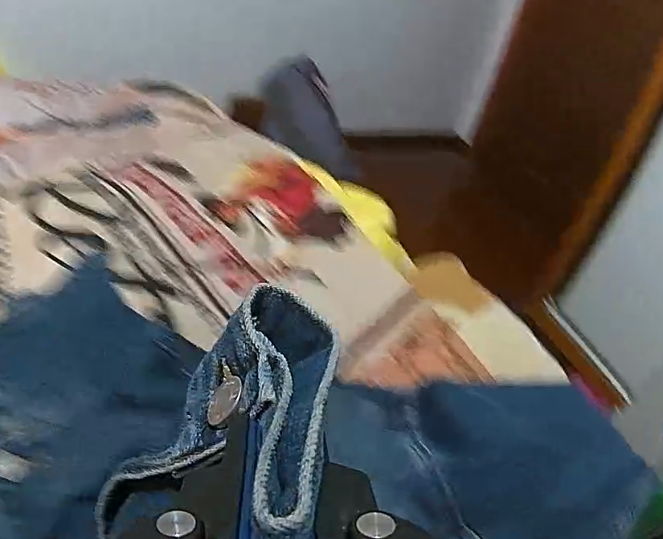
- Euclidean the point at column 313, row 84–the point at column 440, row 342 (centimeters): 131.4
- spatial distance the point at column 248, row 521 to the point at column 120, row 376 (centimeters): 22.8
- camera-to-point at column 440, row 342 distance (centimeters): 42.6
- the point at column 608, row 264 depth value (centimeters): 120.1
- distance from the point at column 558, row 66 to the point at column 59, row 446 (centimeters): 211.9
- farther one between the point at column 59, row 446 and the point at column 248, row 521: point at column 59, row 446
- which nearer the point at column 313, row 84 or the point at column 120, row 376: point at column 120, row 376
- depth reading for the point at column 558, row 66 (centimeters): 177.9
